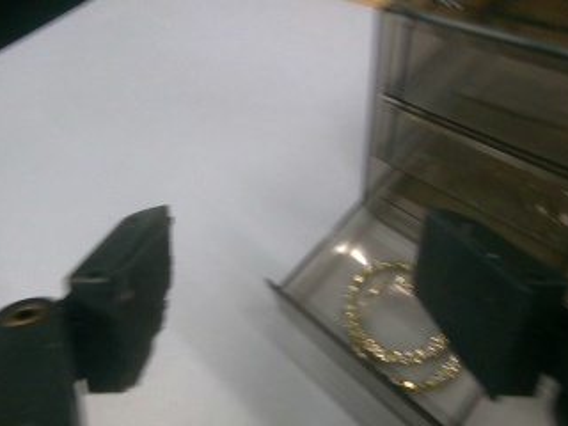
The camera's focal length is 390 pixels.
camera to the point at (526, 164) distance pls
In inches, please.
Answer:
Approximately 5.0 inches.
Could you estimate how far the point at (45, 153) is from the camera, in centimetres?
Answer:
Depth: 26.4 centimetres.
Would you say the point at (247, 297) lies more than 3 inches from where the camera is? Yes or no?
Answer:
yes
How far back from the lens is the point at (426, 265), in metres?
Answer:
0.093 metres or so.
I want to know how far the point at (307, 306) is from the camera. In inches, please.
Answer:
Maybe 6.9 inches.
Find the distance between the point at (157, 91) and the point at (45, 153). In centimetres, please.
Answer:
Best guess: 9.3 centimetres.
